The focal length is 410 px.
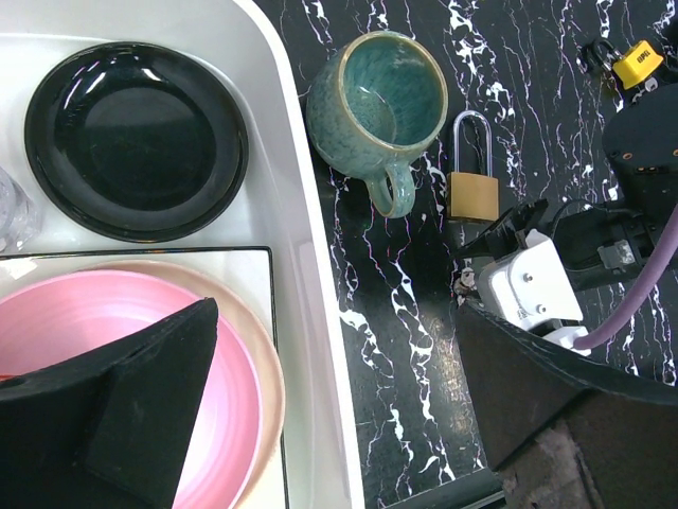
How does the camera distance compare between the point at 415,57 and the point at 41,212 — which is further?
the point at 415,57

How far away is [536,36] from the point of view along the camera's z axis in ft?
1.556

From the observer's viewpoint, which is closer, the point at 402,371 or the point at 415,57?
the point at 415,57

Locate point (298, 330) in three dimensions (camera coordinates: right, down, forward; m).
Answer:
(-0.033, 0.056, 0.320)

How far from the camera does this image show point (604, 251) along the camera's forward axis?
27.7cm

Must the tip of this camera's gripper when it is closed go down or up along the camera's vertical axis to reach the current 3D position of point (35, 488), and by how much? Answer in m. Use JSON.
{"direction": "down", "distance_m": 0.017}

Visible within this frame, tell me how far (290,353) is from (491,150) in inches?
11.61

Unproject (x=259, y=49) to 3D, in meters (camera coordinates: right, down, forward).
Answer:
(-0.055, -0.142, 0.278)

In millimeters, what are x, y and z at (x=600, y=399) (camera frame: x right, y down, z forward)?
(43, 23, 68)

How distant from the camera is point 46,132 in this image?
278mm

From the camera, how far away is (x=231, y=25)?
28.0 centimetres

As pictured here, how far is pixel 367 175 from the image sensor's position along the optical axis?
1.119 feet

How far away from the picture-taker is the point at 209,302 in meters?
0.145

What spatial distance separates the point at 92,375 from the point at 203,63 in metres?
0.303

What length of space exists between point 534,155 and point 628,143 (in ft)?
0.807

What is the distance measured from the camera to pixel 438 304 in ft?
1.330

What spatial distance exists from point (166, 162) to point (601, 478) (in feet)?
1.061

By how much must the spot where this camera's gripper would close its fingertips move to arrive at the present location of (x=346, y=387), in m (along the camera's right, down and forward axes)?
(0.006, 0.066, 0.124)

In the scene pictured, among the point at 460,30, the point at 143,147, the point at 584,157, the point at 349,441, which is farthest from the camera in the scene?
the point at 584,157

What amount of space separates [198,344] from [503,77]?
0.454 metres

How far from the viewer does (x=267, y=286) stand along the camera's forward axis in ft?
1.060

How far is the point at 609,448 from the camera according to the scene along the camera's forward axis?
6.5 centimetres

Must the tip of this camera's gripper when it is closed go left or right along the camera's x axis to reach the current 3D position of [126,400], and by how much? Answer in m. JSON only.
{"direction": "left", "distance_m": 0.044}

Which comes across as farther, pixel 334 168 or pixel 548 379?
pixel 334 168

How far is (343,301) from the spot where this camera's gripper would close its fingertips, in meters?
0.224

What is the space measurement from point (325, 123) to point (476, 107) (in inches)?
8.11

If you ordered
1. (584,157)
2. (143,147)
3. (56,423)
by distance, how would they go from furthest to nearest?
1. (584,157)
2. (143,147)
3. (56,423)
